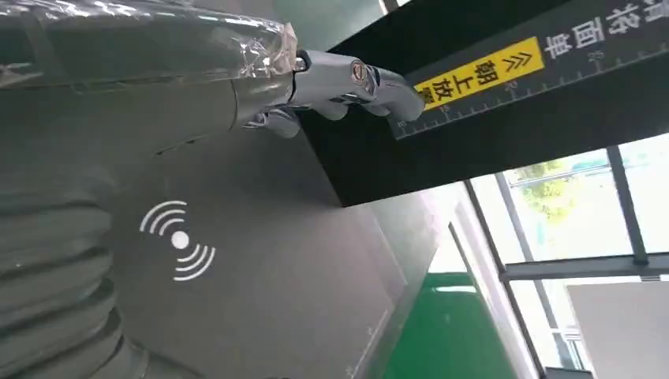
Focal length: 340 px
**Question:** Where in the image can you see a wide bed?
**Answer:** I can't see the wide bed here.

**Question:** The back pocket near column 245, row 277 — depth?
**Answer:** There isn't a back pocket in this view.

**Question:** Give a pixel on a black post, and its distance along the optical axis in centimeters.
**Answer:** column 505, row 103, 23.7 centimeters

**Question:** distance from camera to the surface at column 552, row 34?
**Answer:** The surface at column 552, row 34 lies at roughly 20.6 centimeters from the camera.

